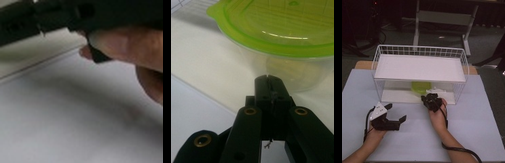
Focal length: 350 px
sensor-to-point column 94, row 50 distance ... 22.5 cm
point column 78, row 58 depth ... 33.0 cm
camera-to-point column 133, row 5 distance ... 19.5 cm
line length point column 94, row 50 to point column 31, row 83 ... 7.0 cm
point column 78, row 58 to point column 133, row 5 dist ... 13.9 cm
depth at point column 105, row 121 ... 26.7 cm
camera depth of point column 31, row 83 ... 27.4 cm
